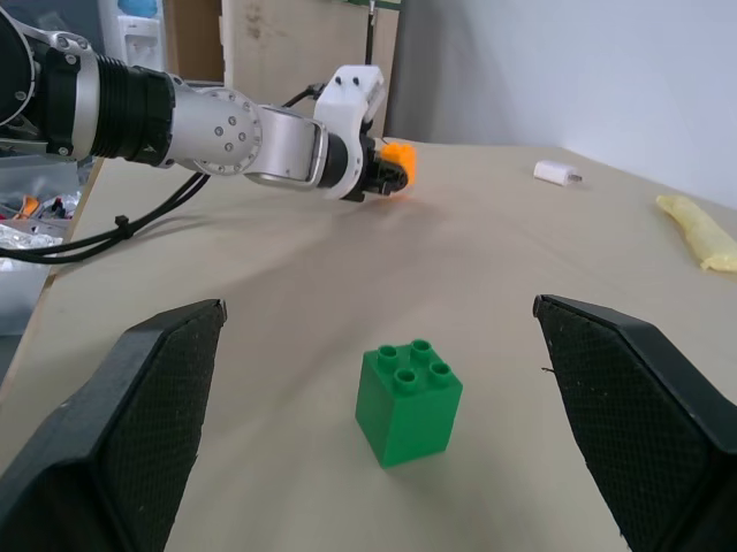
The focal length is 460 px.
the surface at [569, 251] / the surface at [99, 83] distance - 420mm
the surface at [99, 83] depth from viewpoint - 246mm
the surface at [437, 390] distance to camera - 189mm
measured depth of the surface at [124, 267] - 332mm
the surface at [154, 388] z-depth - 68mm
